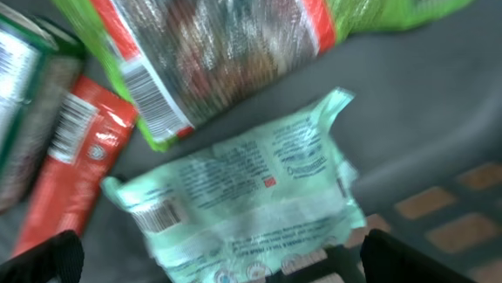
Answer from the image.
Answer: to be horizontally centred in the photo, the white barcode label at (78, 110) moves right.
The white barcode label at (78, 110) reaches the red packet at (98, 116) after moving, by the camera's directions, 1.0cm right, 0.3cm down and 0.0cm forward.
